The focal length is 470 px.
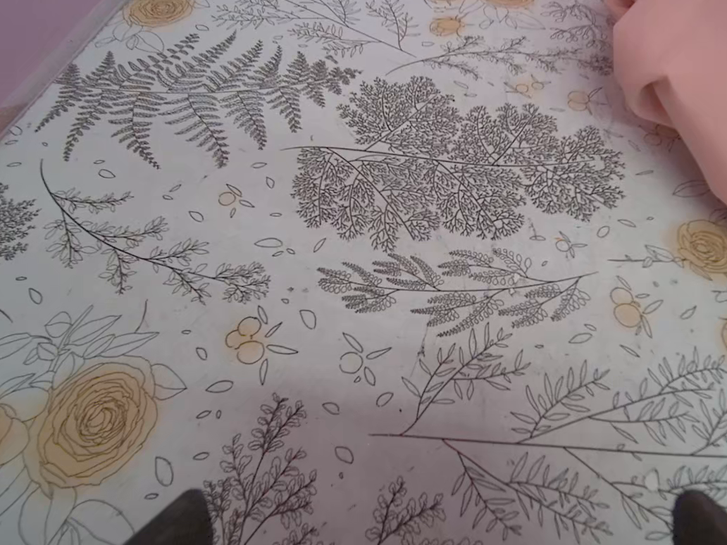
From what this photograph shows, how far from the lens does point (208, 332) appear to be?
7.49 inches

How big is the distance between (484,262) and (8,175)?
0.715 ft

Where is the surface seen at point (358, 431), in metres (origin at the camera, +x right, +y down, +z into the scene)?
(0.000, 0.049, 0.163)

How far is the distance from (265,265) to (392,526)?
0.104 m

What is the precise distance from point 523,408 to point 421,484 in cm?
4.1

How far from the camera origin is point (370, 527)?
0.149 meters

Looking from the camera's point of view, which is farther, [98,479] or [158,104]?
[158,104]

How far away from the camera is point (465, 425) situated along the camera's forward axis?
0.159 meters

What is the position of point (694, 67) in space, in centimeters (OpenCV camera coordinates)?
(12.6, -7.3, 15.8)

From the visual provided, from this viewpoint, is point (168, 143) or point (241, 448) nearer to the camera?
point (241, 448)

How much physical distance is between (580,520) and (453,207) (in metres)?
0.121

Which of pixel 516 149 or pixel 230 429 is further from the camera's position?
pixel 516 149

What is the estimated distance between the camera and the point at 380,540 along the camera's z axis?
0.481ft

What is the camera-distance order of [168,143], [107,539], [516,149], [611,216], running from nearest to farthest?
[107,539], [611,216], [516,149], [168,143]

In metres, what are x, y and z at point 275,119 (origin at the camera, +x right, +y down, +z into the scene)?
(-0.042, -0.073, 0.247)

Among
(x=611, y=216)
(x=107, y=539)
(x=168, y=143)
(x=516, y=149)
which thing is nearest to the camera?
(x=107, y=539)

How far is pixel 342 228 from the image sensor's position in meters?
0.207

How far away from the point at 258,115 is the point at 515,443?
0.624 feet

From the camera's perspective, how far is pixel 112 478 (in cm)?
16.9

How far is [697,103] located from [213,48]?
0.251 metres

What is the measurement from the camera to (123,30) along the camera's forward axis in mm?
299

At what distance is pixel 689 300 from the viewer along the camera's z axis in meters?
0.167

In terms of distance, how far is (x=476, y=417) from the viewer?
0.160 meters
